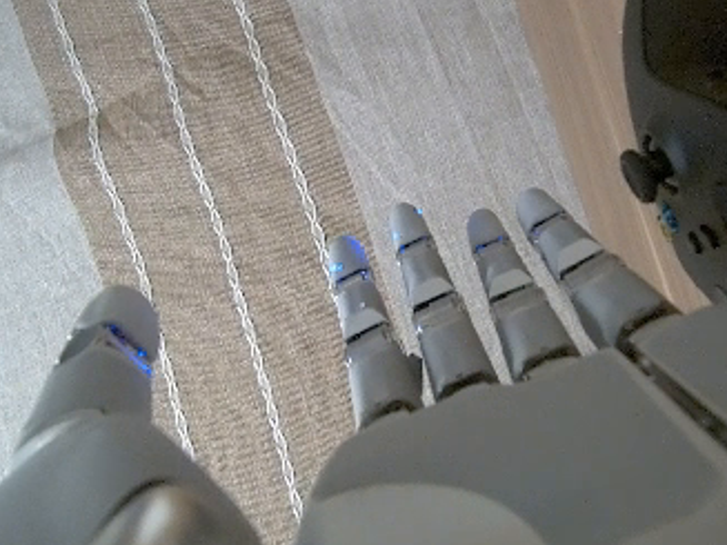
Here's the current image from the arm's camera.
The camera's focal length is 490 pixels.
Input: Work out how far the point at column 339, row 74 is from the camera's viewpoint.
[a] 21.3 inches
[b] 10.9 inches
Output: [a] 21.3 inches
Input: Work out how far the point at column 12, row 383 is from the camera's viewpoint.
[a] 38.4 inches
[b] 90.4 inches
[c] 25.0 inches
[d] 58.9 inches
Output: [c] 25.0 inches
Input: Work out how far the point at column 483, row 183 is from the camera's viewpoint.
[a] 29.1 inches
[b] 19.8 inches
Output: [b] 19.8 inches
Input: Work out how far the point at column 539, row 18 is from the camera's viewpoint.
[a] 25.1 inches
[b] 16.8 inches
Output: [b] 16.8 inches
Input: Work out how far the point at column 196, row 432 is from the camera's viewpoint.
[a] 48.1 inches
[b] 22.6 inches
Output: [b] 22.6 inches
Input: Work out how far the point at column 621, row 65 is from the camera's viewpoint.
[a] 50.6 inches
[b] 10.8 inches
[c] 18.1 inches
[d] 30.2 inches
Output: [b] 10.8 inches
